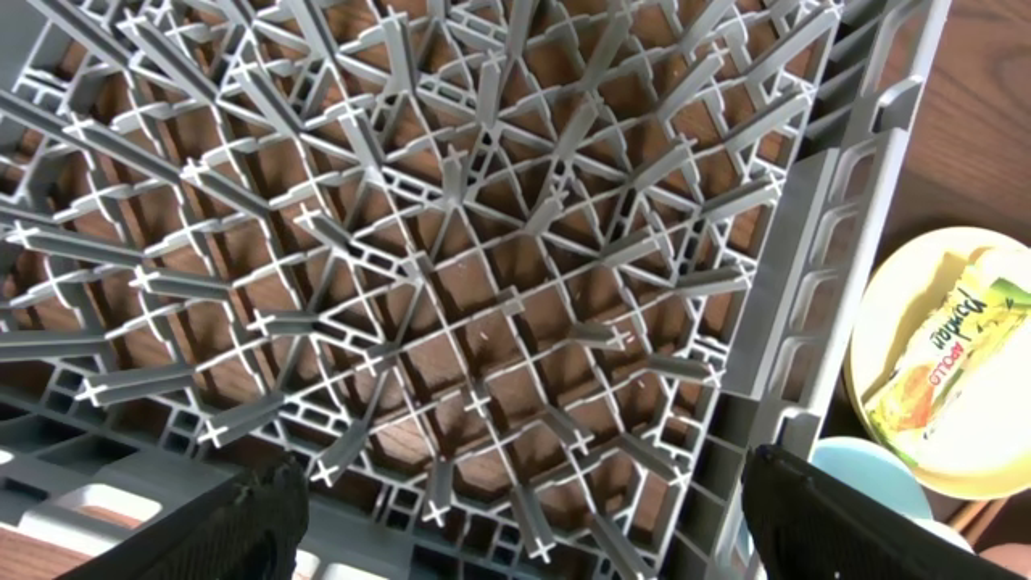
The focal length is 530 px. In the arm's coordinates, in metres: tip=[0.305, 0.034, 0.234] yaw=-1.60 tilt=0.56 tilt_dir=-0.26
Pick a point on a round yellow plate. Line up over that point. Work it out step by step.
Round yellow plate: at (914, 276)
Where the gripper would land: (461, 377)
Offset right in the image ≈ 0.324 m
Offset up in the image ≈ 0.071 m
Image right, in the arm's axes = (cos(yaw), sin(yaw)) = (cos(-1.60), sin(-1.60)) = (-0.029, -1.000)
Image up, in the arm's axes = (-sin(yaw), cos(yaw)) = (1.000, -0.029)
Move = offset right × image right + offset up × image up = 0.324 × (-0.029, -1.000) + 0.071 × (1.000, -0.029) = (0.062, -0.326) m
Goal = tip + move = (0.305, 0.034) + (0.062, -0.326) = (0.367, -0.292) m
Length of the move = √(0.062² + (-0.326)²) = 0.332 m
Lined up before moving (within 0.02 m)? 0.332 ≥ 0.02, so no
